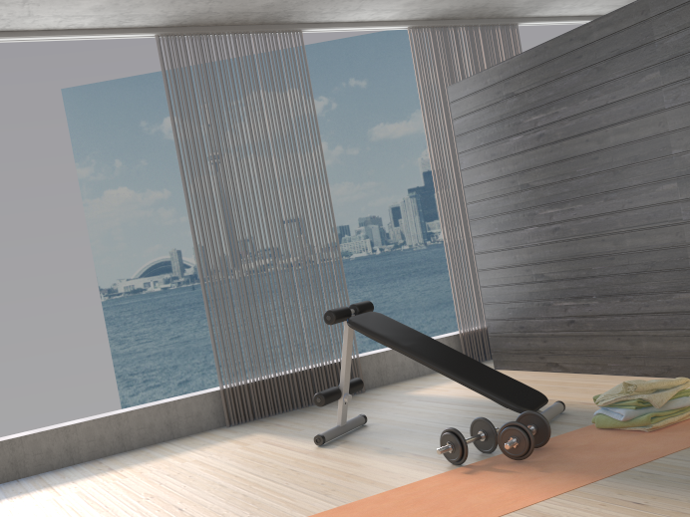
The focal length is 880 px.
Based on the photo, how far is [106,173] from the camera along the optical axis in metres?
36.3

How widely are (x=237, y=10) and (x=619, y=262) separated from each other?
2987 mm

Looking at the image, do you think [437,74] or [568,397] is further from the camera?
[437,74]

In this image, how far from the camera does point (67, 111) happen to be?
3639 centimetres

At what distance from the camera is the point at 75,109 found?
3638 cm

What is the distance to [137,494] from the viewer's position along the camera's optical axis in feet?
14.8

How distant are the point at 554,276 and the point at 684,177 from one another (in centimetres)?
128

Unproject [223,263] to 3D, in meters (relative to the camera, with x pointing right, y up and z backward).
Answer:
(-0.84, -0.04, -6.19)

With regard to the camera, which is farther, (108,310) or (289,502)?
(108,310)

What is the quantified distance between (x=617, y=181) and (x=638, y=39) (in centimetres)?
82

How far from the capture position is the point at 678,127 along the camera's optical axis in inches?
188

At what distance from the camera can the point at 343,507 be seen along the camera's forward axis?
359 cm

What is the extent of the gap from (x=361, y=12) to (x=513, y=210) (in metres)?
1.84

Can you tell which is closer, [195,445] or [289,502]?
[289,502]

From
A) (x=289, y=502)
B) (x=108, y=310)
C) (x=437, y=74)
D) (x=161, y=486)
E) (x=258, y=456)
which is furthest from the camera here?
(x=108, y=310)

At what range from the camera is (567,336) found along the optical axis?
582 cm

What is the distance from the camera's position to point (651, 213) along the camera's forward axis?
16.5 ft

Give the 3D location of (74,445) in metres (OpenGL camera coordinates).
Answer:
(-1.75, -1.21, -5.72)

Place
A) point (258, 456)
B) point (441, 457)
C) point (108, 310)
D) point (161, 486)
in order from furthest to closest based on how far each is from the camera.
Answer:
point (108, 310)
point (258, 456)
point (161, 486)
point (441, 457)

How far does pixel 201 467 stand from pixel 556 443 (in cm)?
201

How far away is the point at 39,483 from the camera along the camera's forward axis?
17.4 ft

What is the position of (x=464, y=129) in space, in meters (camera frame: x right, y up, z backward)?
(0.87, 0.94, -6.50)

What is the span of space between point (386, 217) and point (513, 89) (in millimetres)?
29858
